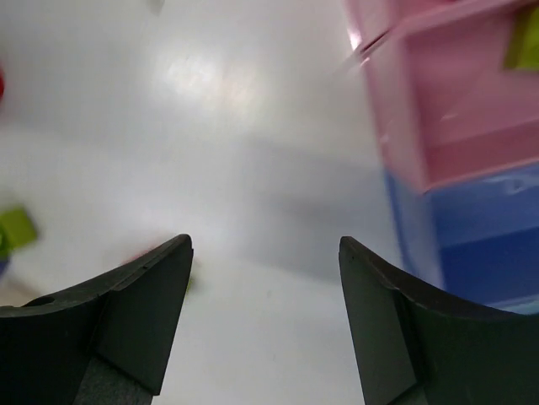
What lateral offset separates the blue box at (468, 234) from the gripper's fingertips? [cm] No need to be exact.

Maybe 14 cm right.

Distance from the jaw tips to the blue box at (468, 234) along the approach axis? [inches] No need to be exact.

Something like 2 in.

